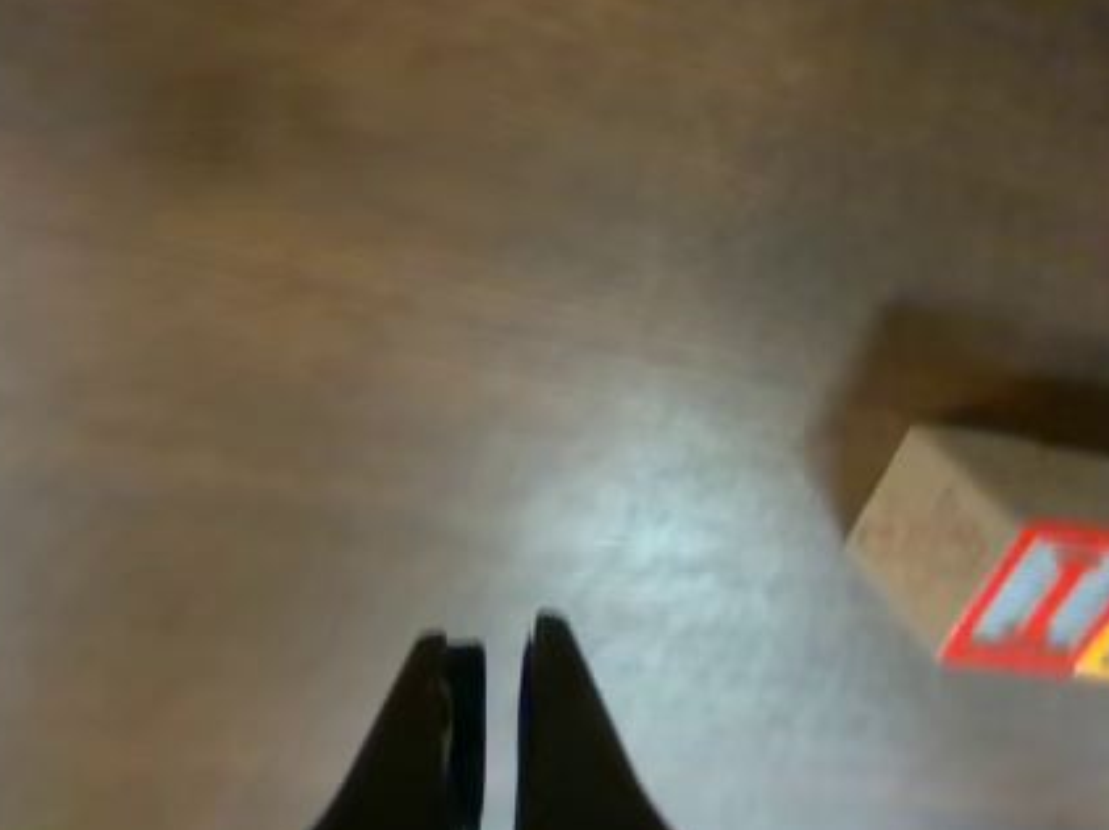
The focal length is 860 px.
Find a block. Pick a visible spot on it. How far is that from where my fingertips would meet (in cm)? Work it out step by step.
Where the fingertips would meet: at (462, 677), depth ≈ 9.5 cm
Block: at (1013, 539), depth ≈ 13.5 cm
Ahead = object depth - fingertip depth = 13.5 - 9.5 = 4.0 cm
Right of the fingertips ≈ 8.8 cm
Down from the fingertips ≈ -0.7 cm
Distance = sqrt(ahead^2 + right^2 + down^2) = sqrt(4.0^2 + 8.8^2 + (-0.7)^2) = 9.7 cm
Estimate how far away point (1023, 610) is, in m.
0.144
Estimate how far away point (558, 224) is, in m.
0.132
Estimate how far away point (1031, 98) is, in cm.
13.2
